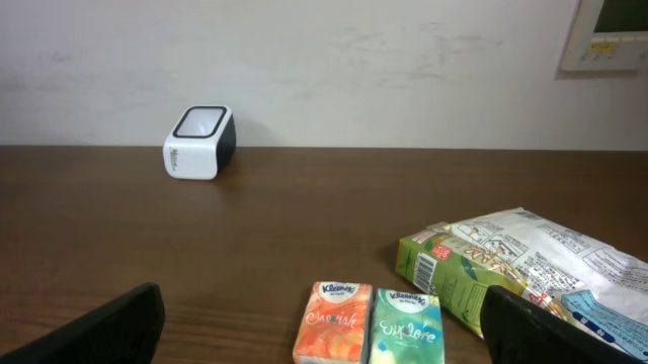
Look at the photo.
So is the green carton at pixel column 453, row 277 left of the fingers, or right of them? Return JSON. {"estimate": "right"}
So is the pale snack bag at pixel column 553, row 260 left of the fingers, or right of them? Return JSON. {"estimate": "right"}
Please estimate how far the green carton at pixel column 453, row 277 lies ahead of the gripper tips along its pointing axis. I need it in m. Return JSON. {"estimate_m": 0.143}
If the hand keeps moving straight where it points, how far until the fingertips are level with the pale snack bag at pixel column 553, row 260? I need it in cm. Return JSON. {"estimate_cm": 15.5}
